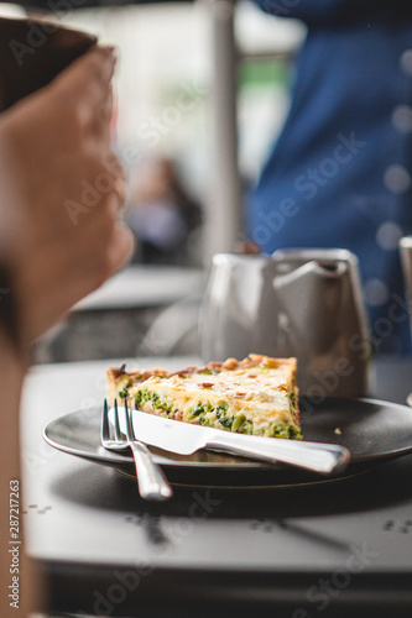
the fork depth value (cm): 81.5
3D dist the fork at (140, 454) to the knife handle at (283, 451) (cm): 10.4
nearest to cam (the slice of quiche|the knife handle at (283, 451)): knife handle
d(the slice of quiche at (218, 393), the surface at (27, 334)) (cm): 26.1
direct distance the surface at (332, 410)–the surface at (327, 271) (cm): 21.8
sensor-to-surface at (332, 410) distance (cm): 100.4
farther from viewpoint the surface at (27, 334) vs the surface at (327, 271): surface at (327, 271)
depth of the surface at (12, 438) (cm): 67.6
